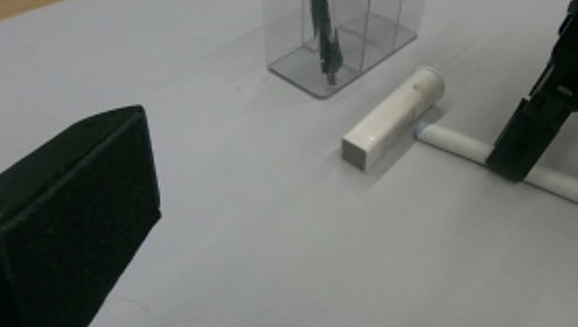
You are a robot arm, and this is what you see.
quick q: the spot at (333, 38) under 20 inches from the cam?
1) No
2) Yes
2
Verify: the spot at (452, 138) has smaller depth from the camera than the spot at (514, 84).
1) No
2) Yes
2
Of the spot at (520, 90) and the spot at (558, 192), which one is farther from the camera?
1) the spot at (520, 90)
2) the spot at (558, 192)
1
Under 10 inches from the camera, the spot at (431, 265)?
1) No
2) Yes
2
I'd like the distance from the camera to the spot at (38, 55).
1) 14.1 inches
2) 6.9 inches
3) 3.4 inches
1
